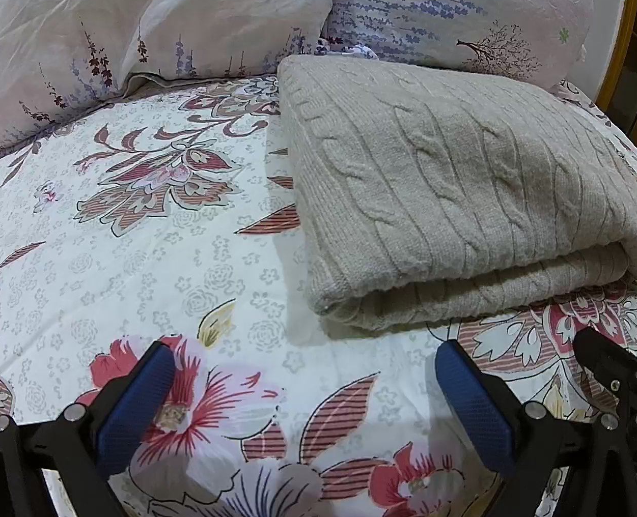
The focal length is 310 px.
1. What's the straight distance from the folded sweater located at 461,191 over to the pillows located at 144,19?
~30.1 cm.
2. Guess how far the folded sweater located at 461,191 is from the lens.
~11.3 cm.
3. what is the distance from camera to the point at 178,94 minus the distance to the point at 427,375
~14.5 cm.
